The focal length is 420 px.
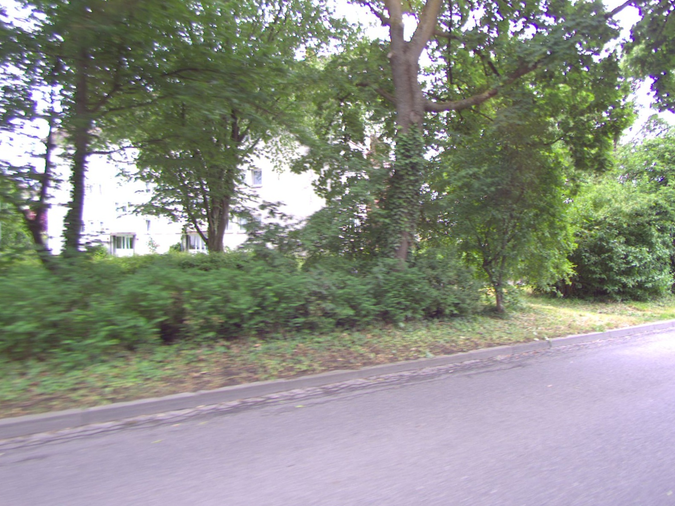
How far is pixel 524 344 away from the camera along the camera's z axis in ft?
23.3

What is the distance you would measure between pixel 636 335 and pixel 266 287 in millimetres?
7762

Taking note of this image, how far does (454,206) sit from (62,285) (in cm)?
700

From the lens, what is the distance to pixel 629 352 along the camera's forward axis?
7.03m

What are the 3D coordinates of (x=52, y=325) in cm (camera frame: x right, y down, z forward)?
(-326, 80, 473)

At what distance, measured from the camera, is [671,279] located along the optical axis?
1477 cm

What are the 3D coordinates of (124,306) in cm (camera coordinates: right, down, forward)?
(-257, 62, 499)

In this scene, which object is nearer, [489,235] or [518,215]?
[489,235]

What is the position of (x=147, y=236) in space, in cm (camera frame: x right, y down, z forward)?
(-1370, -112, 2987)

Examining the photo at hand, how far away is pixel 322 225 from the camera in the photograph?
7852 mm

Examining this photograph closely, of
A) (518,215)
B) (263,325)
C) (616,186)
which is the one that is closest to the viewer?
(263,325)

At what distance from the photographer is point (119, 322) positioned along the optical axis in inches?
186

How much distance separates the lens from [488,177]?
9.58 metres

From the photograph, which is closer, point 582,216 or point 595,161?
point 595,161

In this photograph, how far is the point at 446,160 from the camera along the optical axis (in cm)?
857

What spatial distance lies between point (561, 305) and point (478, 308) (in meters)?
3.01

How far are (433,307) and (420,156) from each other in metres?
2.61

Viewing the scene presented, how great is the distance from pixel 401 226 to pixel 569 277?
322 inches

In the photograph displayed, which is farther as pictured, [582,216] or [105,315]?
[582,216]

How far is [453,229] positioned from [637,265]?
26.9ft

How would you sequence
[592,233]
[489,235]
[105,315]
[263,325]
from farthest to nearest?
1. [592,233]
2. [489,235]
3. [263,325]
4. [105,315]

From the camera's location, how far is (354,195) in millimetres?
7608

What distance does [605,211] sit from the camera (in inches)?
483
